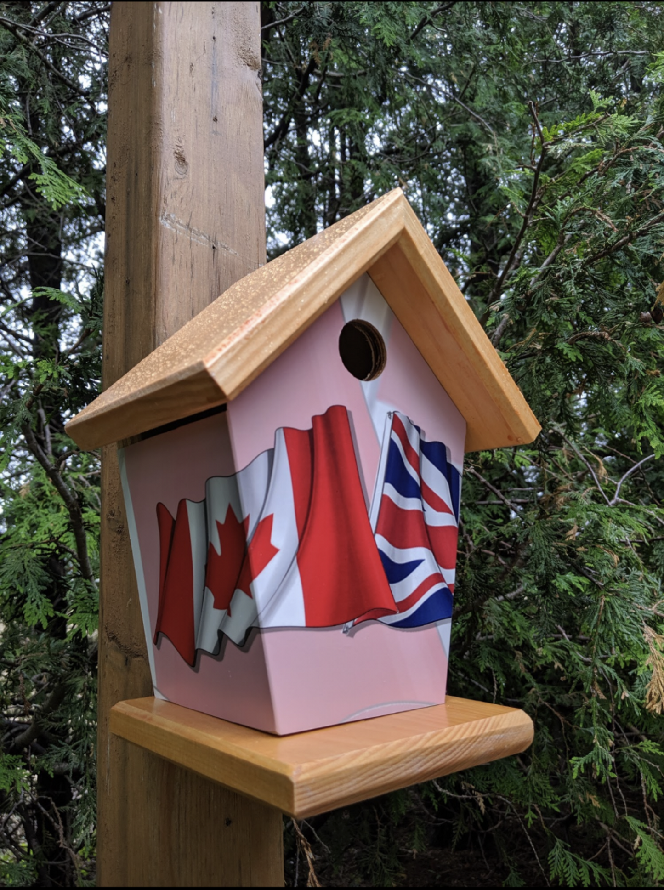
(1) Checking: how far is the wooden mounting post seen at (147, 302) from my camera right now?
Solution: 62.8 centimetres or so.
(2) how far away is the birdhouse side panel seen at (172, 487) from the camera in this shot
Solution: 56.8 centimetres, roughly.
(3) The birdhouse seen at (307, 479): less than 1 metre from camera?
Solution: Yes.
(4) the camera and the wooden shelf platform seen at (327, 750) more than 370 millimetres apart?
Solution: Yes.
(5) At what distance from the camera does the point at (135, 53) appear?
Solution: 65.7 centimetres.
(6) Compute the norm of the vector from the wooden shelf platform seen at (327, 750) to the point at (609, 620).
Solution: Just about 37.7 centimetres.
